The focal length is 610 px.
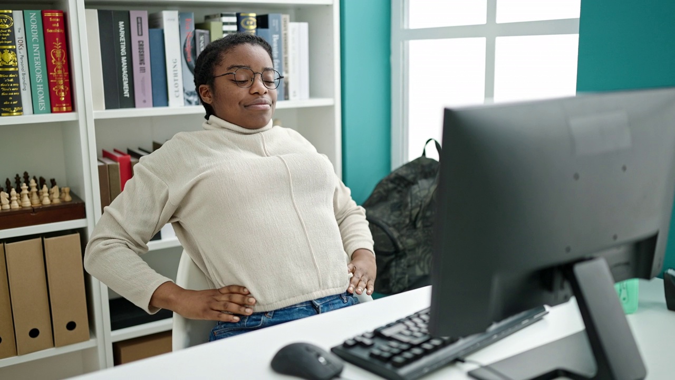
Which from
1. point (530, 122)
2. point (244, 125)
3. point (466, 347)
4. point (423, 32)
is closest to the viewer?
point (530, 122)

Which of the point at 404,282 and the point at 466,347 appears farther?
the point at 404,282

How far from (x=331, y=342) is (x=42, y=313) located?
1430mm

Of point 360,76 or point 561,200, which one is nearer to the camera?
point 561,200

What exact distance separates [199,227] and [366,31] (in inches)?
56.8

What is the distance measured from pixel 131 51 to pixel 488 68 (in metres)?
1.28

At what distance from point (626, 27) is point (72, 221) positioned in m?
1.78

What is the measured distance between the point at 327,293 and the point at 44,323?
3.87ft

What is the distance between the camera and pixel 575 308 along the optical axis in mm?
1181

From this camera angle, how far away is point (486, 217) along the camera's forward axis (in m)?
0.80

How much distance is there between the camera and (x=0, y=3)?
2.04 m

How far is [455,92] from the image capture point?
247 cm

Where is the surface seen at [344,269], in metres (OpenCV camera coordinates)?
(0.02, 0.19, 1.49)

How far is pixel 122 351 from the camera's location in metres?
2.25

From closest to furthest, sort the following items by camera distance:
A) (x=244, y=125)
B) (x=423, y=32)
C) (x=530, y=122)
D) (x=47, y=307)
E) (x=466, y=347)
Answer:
(x=530, y=122) → (x=466, y=347) → (x=244, y=125) → (x=47, y=307) → (x=423, y=32)

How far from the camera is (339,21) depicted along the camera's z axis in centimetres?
252

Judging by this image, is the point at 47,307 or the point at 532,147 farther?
the point at 47,307

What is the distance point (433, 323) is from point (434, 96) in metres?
1.86

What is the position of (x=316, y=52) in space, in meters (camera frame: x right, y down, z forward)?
(-0.09, -0.58, 2.60)

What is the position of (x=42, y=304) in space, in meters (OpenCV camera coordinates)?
(-0.99, 0.38, 2.06)

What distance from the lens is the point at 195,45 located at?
7.29 feet

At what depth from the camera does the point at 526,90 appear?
216 centimetres

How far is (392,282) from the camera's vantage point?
2.21m
